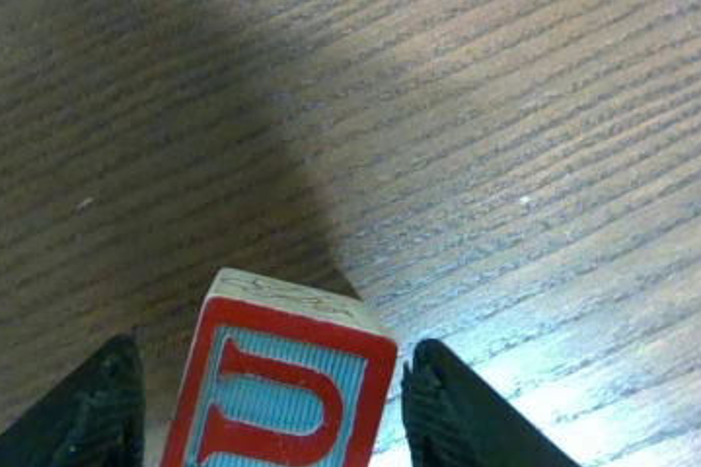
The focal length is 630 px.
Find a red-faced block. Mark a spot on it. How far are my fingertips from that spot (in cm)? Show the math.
Where the fingertips would meet: at (268, 373), depth ≈ 9.5 cm
Red-faced block: at (295, 351), depth ≈ 8.7 cm
Forward = object depth - fingertip depth = 8.7 - 9.5 = -0.8 cm
Right of the fingertips ≈ 0.4 cm
Down from the fingertips ≈ -0.6 cm
Straight-line distance = √(forward² + right² + down²) = √((-0.8)² + 0.4² + (-0.6)²) = 1.1 cm
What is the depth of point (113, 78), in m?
0.12
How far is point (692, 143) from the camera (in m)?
0.13
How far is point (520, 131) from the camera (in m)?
0.13
